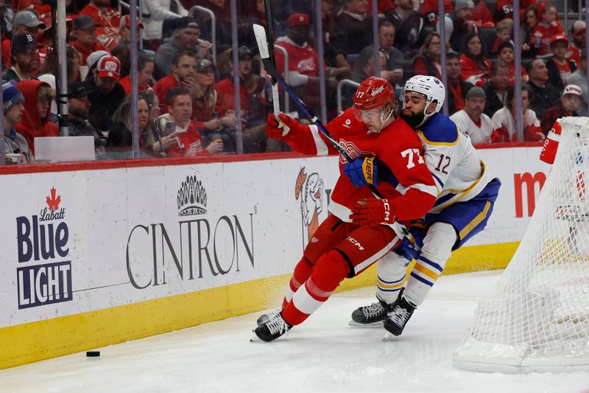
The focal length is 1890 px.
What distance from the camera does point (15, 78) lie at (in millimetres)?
8336

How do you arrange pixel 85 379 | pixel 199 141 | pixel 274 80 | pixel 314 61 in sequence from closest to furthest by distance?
pixel 85 379
pixel 274 80
pixel 199 141
pixel 314 61

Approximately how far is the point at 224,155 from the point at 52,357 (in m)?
2.45

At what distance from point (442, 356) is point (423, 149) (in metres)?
0.96

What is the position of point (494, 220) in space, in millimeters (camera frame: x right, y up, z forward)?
(1469, -179, 13906)

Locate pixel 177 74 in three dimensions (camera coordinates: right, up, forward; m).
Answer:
(-0.63, 0.66, 10.16)

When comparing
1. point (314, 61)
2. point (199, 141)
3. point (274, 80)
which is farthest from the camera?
point (314, 61)

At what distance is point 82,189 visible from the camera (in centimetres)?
847

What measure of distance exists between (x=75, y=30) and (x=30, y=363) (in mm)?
1823

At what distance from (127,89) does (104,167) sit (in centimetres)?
97

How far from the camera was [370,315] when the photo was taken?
30.7 feet

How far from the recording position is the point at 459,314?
993 centimetres

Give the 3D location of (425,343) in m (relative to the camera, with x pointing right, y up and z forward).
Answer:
(0.59, -0.65, 8.45)

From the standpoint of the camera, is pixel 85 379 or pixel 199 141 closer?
pixel 85 379

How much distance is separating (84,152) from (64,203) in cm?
60

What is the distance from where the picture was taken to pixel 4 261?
7.67 metres

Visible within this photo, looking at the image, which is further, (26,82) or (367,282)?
(367,282)

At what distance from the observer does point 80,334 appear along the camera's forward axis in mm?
8398

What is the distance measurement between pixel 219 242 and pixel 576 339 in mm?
3139

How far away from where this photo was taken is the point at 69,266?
8.29m

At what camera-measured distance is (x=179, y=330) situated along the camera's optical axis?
948cm

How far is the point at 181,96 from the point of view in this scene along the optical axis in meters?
10.2
